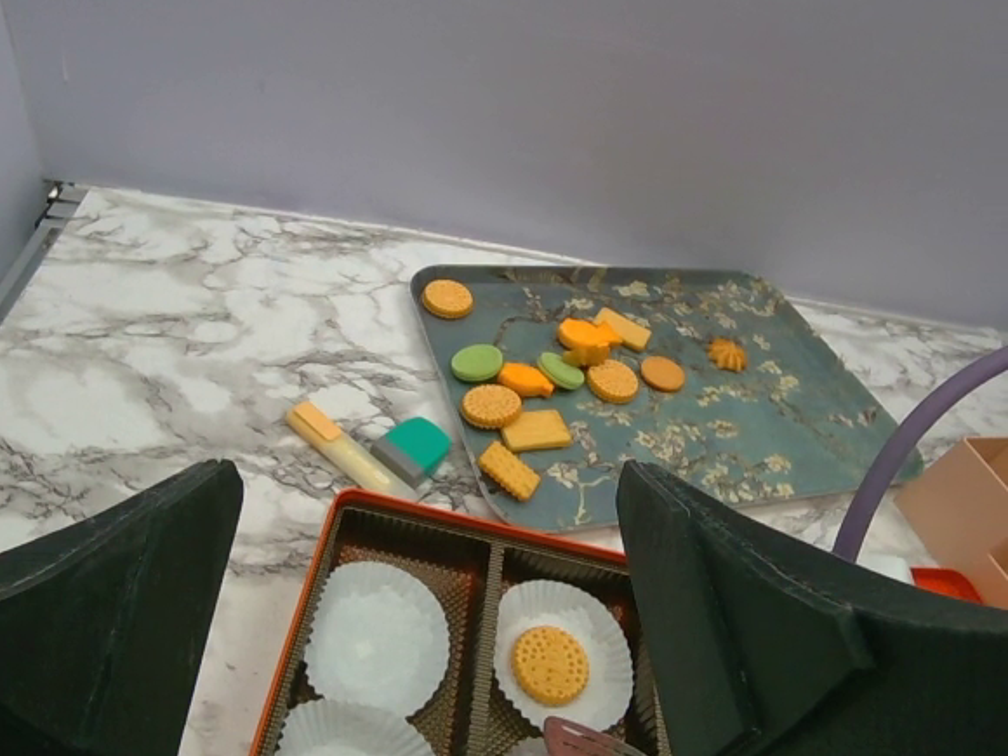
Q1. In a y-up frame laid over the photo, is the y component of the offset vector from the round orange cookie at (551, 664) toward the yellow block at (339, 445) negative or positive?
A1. positive

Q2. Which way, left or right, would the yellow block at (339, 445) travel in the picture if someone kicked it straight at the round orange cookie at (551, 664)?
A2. right

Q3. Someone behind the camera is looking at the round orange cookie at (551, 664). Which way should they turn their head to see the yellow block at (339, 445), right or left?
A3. left

